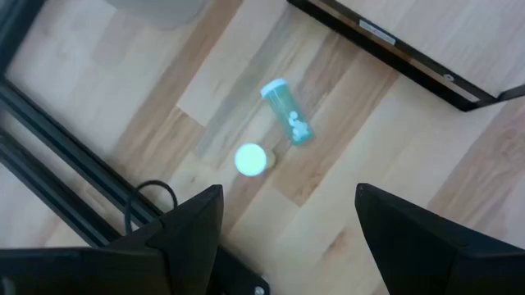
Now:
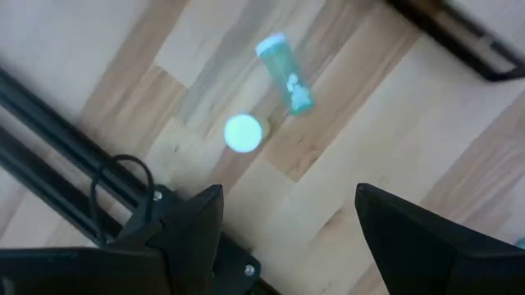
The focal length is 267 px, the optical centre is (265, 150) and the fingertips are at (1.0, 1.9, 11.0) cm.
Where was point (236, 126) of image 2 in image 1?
[245, 153]
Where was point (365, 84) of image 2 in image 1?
[356, 117]
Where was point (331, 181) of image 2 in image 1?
[333, 204]
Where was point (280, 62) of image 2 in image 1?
[281, 102]
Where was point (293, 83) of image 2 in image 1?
[294, 118]
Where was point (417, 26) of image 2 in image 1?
[394, 69]
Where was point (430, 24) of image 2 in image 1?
[406, 66]
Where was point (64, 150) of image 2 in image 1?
[94, 181]
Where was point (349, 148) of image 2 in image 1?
[347, 173]
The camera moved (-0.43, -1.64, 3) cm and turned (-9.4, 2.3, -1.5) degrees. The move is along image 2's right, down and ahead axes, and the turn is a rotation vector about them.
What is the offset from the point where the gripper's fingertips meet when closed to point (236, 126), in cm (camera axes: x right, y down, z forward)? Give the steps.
Same point in image 1: (245, 153)
Lens distortion: small
Without the rotation = (245, 153) rotated by (9.4, -2.3, 1.5) degrees = (234, 108)
Parallax in y = 108 - 126 = -18 px
Pixels from centre = 108 - 150 = -42 px
Depth = (focal length * move down - pixels from centre * move ahead) / parallax = (267 * (-1.64) - (-42) * 3) / (-18) = (-437.88 - (-126)) / (-18) = -311.88 / (-18) = 17.3 cm
Right of the camera = (x - centre x) * depth / focal length = (236 - 265) * 17.3 / 267 = -1.9 cm
Down from the camera = (y - centre y) * depth / focal length = (126 - 150) * 17.3 / 267 = -1.6 cm
From the fingertips = (right, down, depth) - fingertips = (-1.9, -1.6, 17.3) - (1.0, 1.9, 11.0) = (-2.9, -3.5, 6.3) cm
Between the fingers? no
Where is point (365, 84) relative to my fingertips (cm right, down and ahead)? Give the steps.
Same point in image 1: (356, 117)
Lens distortion: small
Without the rotation = (356, 117) rotated by (9.4, -2.3, 1.5) degrees = (348, 74)
Parallax in x = 348 - 365 = -17 px
Pixels from centre = 348 - 265 = 83 px
Depth = (focal length * move right - pixels from centre * move ahead) / parallax = (267 * (-0.43) - 83 * 3) / (-17) = (-114.81 - 249) / (-17) = -363.81 / (-17) = 21.4 cm
Right of the camera = (x - centre x) * depth / focal length = (365 - 265) * 21.4 / 267 = 8.0 cm
Down from the camera = (y - centre y) * depth / focal length = (84 - 150) * 21.4 / 267 = -5.3 cm
From the fingertips = (right, down, depth) - fingertips = (8.0, -5.3, 21.4) - (1.0, 1.9, 11.0) = (7.0, -7.2, 10.4) cm
Between the fingers? no
